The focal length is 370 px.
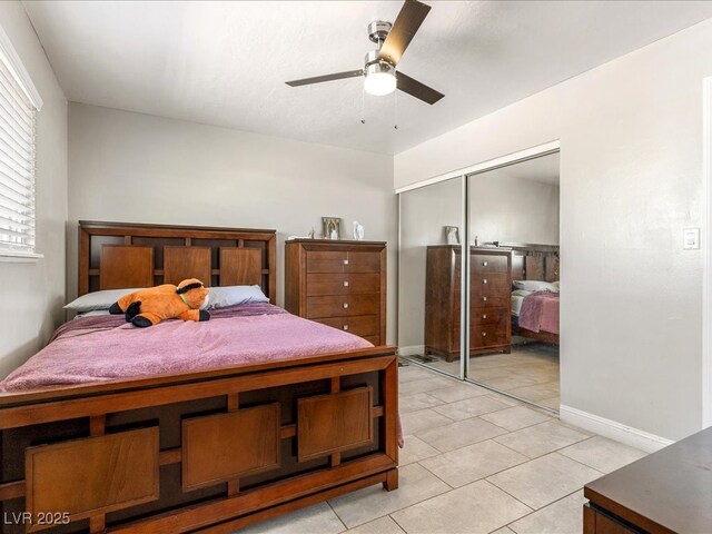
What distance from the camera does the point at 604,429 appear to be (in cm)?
249

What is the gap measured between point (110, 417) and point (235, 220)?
8.91 ft

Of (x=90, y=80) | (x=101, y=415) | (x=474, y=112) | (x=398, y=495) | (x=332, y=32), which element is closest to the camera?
(x=101, y=415)

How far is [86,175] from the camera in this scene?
3238 millimetres

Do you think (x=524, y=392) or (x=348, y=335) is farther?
(x=524, y=392)

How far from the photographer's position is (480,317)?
3.66 m

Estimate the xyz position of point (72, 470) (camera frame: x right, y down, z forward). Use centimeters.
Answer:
(-96, 69, 125)

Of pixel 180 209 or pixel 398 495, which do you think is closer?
pixel 398 495

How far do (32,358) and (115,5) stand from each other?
1.85 metres

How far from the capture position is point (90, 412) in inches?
50.3

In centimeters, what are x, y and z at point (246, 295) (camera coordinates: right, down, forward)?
(-97, 25, 328)

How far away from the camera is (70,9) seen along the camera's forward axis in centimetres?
202

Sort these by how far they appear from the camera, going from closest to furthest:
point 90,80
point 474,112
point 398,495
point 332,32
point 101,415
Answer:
point 101,415 → point 398,495 → point 332,32 → point 90,80 → point 474,112

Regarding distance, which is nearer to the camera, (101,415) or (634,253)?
(101,415)

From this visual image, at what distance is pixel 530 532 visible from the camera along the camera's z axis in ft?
5.16

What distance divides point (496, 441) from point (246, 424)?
5.59 feet

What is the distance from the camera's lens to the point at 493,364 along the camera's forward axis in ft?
11.8

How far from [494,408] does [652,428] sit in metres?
1.02

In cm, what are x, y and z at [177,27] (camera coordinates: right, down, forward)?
(-104, -139, 215)

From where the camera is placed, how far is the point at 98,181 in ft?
10.8

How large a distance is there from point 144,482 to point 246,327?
1.03 meters

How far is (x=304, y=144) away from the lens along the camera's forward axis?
13.8ft

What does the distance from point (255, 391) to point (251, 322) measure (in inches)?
39.1
